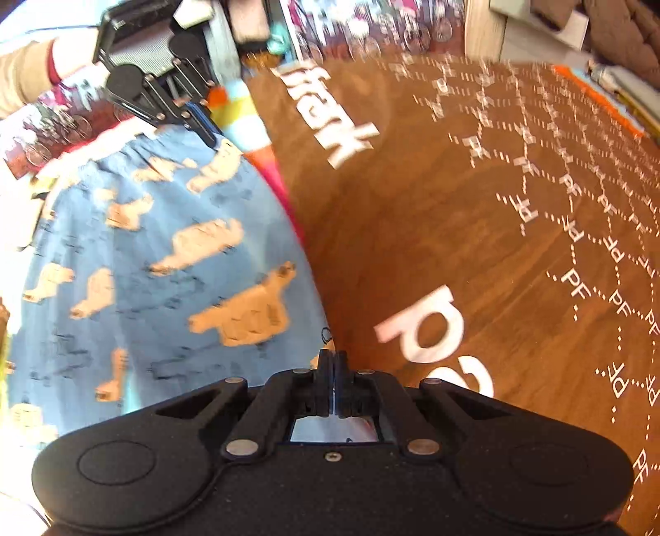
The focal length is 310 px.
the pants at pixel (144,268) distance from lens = 9.6 inches
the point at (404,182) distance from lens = 11.5 inches
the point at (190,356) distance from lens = 8.3 inches
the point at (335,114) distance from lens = 13.8 inches
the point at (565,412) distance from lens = 6.9 inches
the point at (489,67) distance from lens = 17.5 inches
